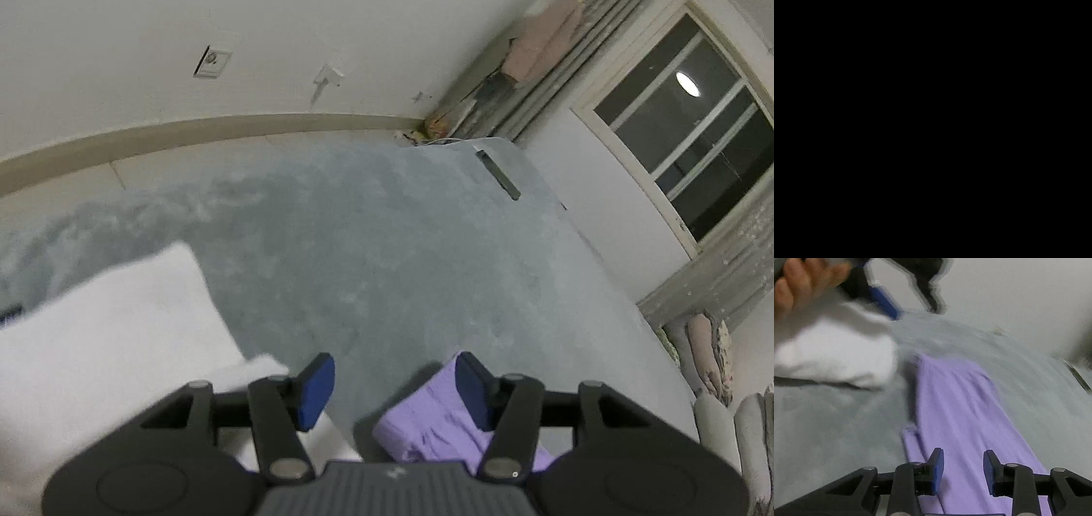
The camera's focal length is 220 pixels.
Prompt: Estimate the camera's range to the purple garment near (962, 423).
A: 0.070m
B: 0.241m
C: 0.038m
D: 0.130m
Response: B

Prompt: Tell me the distance between the surface at (1053, 298) and the purple garment near (962, 423).
A: 0.795m
B: 0.387m
C: 1.632m
Response: C

Prompt: Tell me the distance from the camera to the surface at (924, 395).
A: 0.113m
B: 0.360m
C: 0.245m
D: 0.167m
Response: C

Prompt: what is distance of the grey bed near (817, 434) to the camera
A: 0.310m
B: 0.168m
Response: B

Prompt: How far does the camera sit from the surface at (844, 443)?
A: 0.105m
B: 0.063m
C: 0.038m
D: 0.174m
Response: D

Prompt: Say the depth of the surface at (1053, 298).
A: 1.387m
B: 0.828m
C: 0.494m
Response: A

